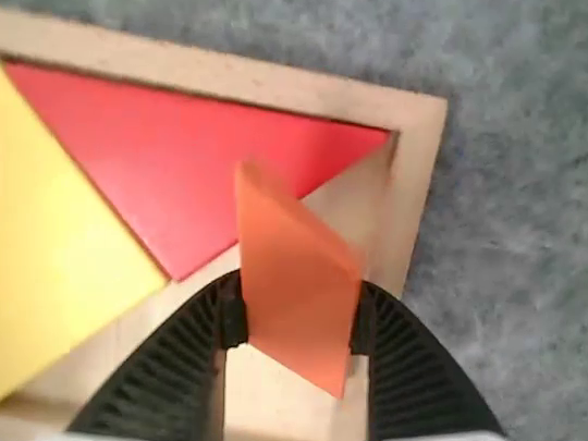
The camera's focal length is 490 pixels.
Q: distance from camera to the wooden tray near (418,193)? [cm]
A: 12.6 centimeters
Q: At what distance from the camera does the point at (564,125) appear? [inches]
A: 5.0 inches
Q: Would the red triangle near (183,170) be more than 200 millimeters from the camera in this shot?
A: no
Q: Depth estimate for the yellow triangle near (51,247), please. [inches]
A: 5.5 inches
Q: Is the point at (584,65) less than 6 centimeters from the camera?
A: no
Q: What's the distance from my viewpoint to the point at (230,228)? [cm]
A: 13.2 centimeters
